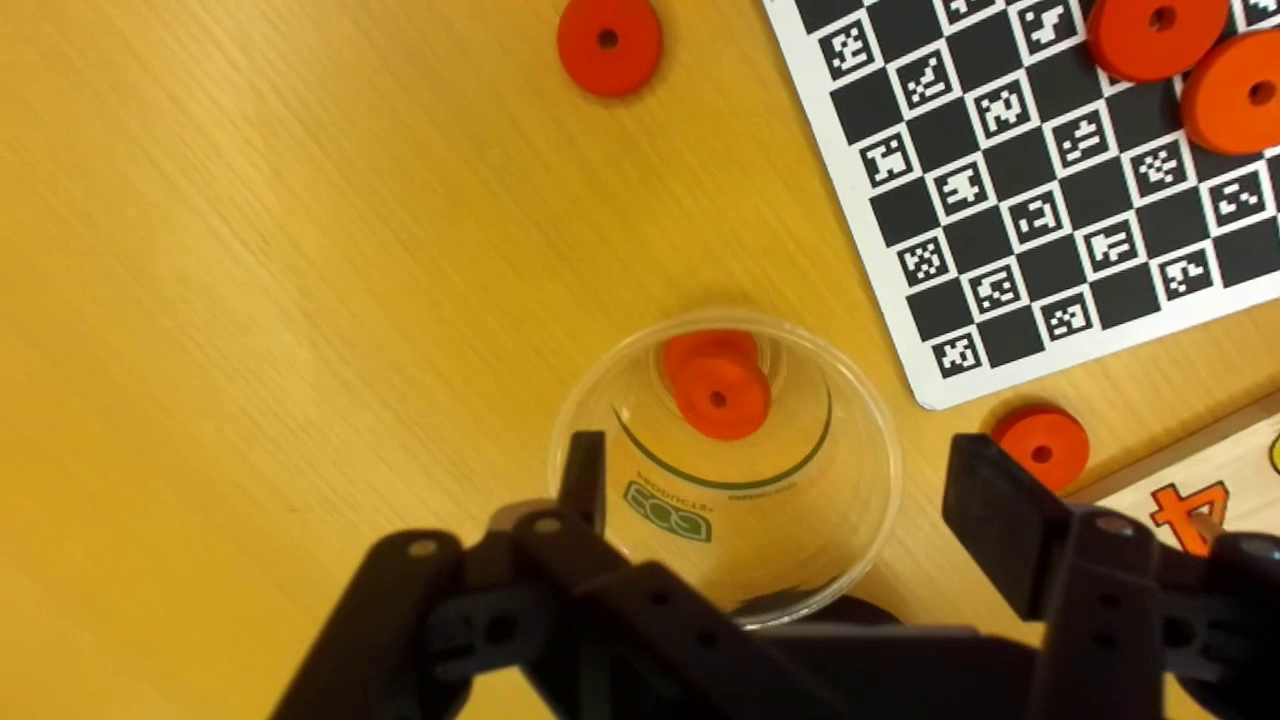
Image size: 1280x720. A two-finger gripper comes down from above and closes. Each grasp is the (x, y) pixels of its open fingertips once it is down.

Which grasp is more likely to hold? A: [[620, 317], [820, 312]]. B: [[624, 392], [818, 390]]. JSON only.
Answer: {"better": "B", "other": "slips"}

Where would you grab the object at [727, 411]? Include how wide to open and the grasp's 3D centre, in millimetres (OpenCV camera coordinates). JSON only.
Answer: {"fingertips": [[597, 341], [787, 388]], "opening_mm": 79, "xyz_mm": [20, 0, 295]}

